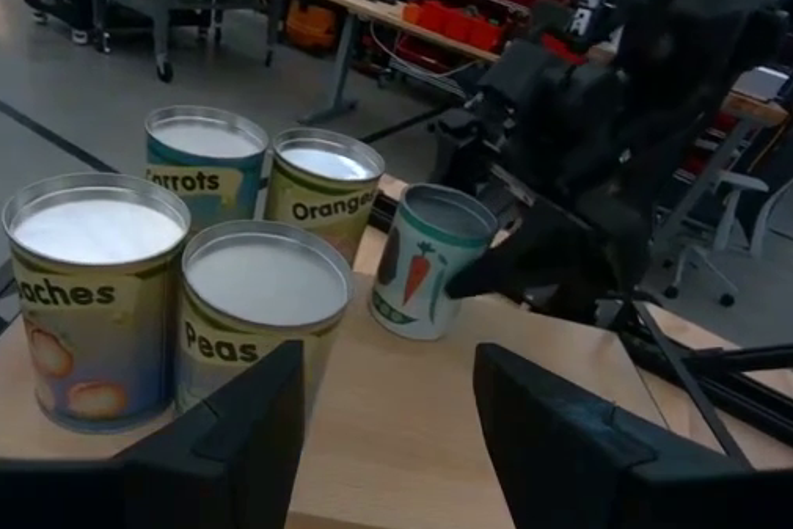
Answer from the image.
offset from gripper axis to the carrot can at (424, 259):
Right by 3.2 centimetres and down by 3.6 centimetres.
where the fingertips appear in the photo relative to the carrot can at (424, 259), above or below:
Below.
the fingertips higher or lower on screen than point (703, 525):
Higher.
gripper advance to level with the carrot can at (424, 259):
19.7 centimetres.
